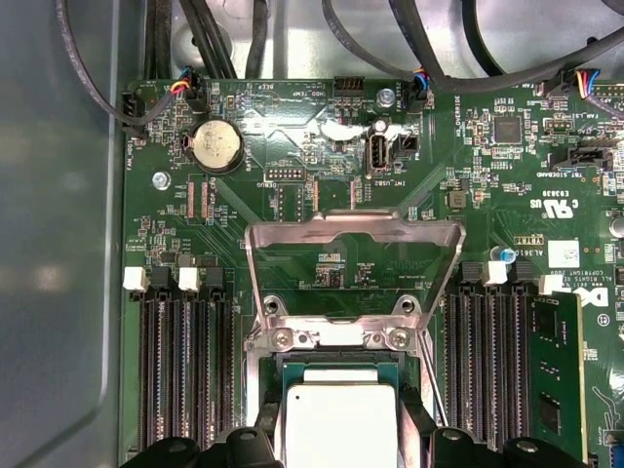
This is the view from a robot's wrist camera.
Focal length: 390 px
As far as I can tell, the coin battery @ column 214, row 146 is 6.2 inches from the camera.
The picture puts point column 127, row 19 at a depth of 6.6 inches.
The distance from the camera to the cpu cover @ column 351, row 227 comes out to 6.3 inches.
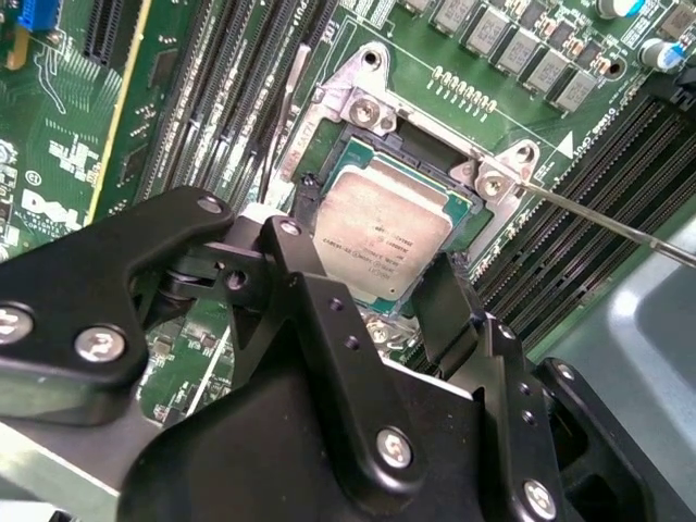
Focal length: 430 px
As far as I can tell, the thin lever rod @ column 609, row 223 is 5.0 inches from the camera.
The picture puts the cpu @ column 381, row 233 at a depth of 5.7 inches.
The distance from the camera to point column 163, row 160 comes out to 5.4 inches.
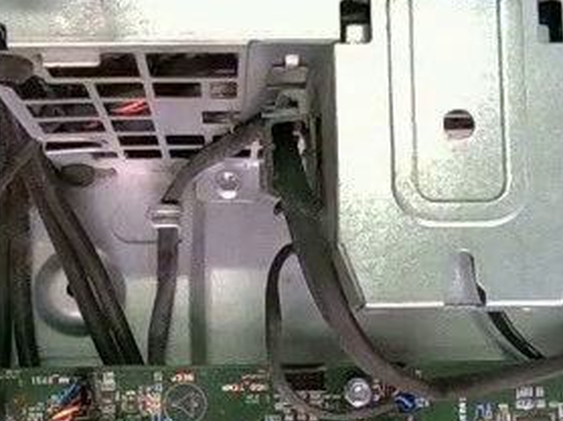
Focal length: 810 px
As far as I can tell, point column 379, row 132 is 6.3 inches from the camera.
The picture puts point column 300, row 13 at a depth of 6.6 inches.
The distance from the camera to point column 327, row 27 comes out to 6.5 inches.
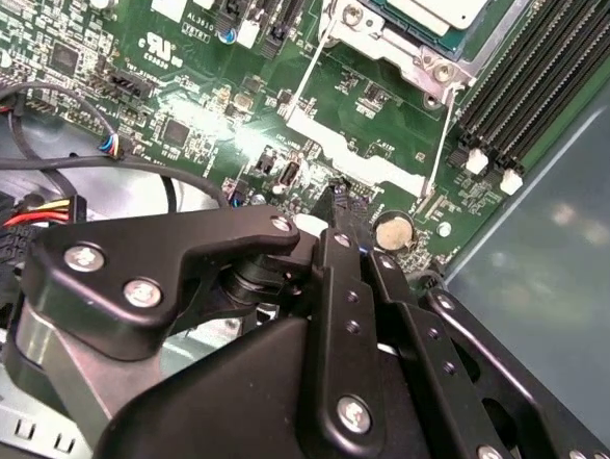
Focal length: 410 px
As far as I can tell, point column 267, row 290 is 4.5 inches from the camera.
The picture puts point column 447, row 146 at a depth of 7.8 inches.
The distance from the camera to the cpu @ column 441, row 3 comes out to 6.5 inches.
